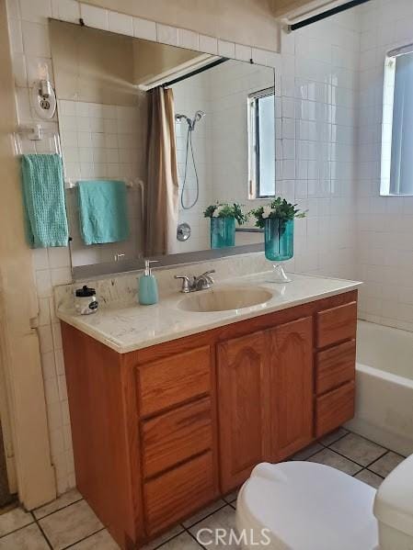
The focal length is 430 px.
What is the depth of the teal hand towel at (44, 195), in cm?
164.8
